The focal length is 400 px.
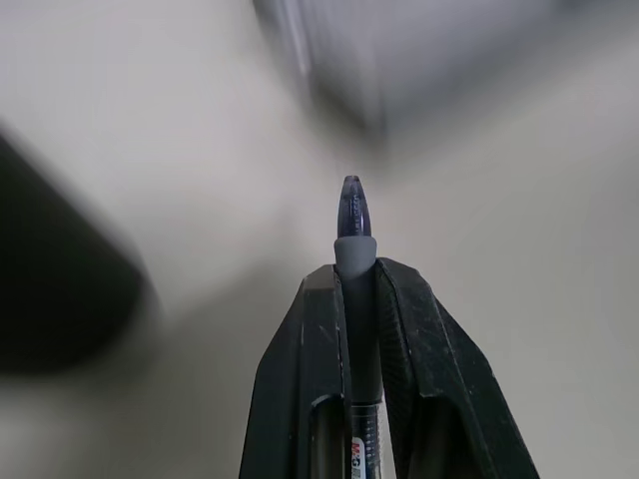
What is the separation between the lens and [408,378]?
0.062 meters

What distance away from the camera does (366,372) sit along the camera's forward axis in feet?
0.288

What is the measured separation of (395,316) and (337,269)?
0.082ft

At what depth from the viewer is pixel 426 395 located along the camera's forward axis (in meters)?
0.058

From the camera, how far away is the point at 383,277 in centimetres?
8.5

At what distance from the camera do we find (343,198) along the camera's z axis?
100mm

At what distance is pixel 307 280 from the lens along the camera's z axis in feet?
0.279

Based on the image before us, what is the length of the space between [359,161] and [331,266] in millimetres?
95

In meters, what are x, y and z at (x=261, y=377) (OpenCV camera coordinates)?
(-0.010, 0.023, 0.064)

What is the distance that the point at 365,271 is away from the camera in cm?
9.1

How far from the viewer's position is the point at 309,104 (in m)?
0.199

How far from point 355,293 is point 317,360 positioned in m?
0.028

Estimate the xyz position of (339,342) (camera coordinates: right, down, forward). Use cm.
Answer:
(0.3, 1.8, 6.7)

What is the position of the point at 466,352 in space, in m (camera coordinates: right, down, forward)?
(0.024, 0.019, 0.065)

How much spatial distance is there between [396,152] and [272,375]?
0.445 feet

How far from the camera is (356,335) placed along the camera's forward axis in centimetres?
8.8
